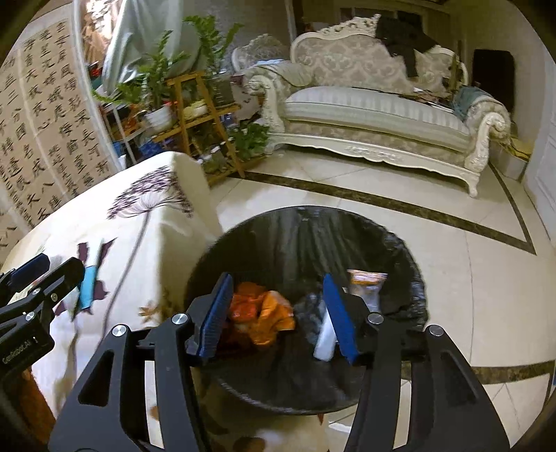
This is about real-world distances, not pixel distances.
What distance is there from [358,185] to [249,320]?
3.803 feet

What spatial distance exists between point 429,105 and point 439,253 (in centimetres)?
93.0

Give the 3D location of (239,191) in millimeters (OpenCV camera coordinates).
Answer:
(-247, -211, 1331)

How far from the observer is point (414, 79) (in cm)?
116.9

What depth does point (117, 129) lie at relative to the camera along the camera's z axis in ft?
3.104

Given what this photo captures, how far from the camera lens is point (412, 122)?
0.970 metres

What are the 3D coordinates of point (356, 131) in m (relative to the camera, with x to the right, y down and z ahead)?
(0.494, -0.594, 1.220)

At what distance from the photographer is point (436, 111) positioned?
90.0cm

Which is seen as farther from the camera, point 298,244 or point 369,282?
point 298,244

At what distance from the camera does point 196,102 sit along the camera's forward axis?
100.8 centimetres

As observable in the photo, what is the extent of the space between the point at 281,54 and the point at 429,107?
299.7cm

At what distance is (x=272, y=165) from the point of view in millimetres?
1502

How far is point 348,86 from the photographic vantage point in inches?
57.92

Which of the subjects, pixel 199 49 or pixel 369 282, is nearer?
pixel 369 282

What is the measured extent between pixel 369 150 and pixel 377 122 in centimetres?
21.4

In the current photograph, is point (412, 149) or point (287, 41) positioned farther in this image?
point (287, 41)

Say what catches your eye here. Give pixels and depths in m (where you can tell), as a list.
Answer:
- black-lined trash bin (306, 243): 0.306 m
- clear snack packet (367, 285)
- orange wrapper (264, 313): 0.261 m
- white strip (325, 339): 0.202 m

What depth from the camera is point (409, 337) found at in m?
0.062
